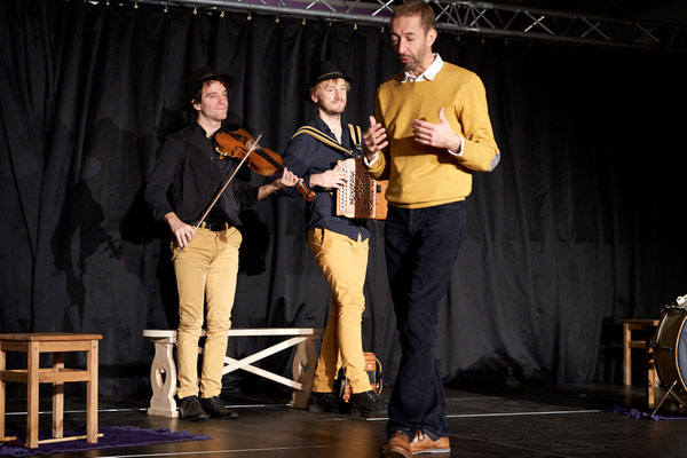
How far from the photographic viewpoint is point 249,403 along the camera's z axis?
5355 mm

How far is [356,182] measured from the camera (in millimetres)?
4758

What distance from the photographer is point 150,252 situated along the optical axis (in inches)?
224

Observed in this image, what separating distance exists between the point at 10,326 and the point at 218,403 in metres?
1.52

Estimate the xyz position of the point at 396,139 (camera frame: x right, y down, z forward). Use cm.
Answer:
(20, -33, 339)

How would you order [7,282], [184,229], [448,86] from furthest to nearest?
[7,282]
[184,229]
[448,86]

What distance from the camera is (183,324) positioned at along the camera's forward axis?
468 cm

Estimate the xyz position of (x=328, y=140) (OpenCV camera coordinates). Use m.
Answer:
(-0.08, -0.48, 4.88)

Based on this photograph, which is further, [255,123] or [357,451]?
[255,123]

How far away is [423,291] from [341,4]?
3995 millimetres

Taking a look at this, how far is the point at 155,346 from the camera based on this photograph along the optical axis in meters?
5.13

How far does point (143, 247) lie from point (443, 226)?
2.89 metres

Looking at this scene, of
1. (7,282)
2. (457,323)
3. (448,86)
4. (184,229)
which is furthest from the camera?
(457,323)

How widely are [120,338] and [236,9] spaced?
2224 mm

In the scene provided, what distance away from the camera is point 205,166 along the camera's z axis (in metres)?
4.77

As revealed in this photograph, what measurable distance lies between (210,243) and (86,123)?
144cm

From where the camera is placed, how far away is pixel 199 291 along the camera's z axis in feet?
15.4

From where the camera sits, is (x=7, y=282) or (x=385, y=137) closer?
(x=385, y=137)

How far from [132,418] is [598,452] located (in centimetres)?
231

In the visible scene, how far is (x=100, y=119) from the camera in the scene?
18.4 feet

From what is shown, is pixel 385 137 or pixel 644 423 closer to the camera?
pixel 385 137

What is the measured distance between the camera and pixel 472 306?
21.8ft

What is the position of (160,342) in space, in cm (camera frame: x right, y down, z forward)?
(-98, 61, 488)
